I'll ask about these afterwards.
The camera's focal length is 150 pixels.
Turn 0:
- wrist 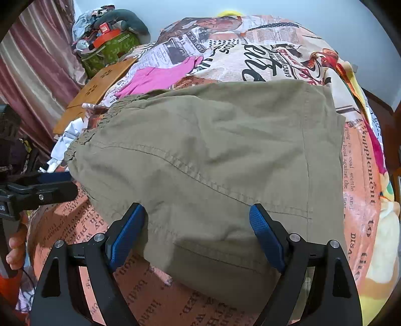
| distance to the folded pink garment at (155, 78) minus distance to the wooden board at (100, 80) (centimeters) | -20.9 |
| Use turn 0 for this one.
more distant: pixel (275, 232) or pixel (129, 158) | pixel (129, 158) |
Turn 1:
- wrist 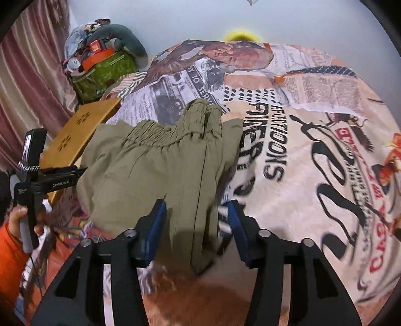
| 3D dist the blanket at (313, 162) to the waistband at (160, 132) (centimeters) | 20.9 |
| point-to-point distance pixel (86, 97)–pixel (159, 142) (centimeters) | 158.7 |
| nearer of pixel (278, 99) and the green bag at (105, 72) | pixel (278, 99) |
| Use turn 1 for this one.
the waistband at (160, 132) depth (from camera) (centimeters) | 22.2 |
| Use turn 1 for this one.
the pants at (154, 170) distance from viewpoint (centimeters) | 17.9 |
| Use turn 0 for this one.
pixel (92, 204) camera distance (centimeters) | 11.5 |
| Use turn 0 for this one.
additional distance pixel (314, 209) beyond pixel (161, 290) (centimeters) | 3.3 |
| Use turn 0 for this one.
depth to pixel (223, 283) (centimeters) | 7.7 |
